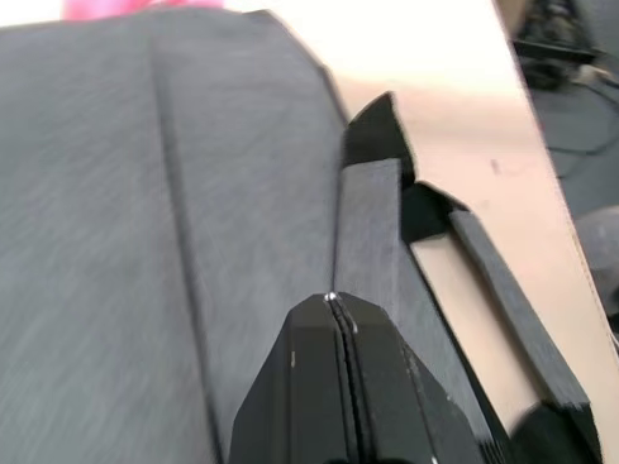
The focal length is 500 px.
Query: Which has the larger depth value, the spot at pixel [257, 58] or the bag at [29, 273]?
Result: The spot at pixel [257, 58].
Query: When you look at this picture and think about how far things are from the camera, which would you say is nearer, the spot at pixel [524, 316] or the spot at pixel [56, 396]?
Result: The spot at pixel [56, 396].
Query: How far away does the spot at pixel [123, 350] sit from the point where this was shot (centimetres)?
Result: Roughly 12.3cm.
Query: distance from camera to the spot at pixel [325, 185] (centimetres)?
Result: Roughly 19.2cm.
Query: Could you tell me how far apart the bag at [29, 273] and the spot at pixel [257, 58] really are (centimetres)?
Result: Roughly 15.1cm.
